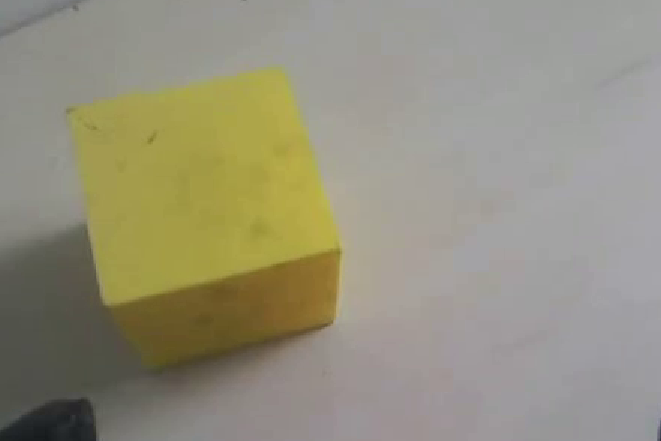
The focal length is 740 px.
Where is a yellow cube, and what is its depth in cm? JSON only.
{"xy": [216, 243], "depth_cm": 18.7}
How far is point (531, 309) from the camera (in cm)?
25.3
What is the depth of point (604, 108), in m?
0.291
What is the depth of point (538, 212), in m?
0.269
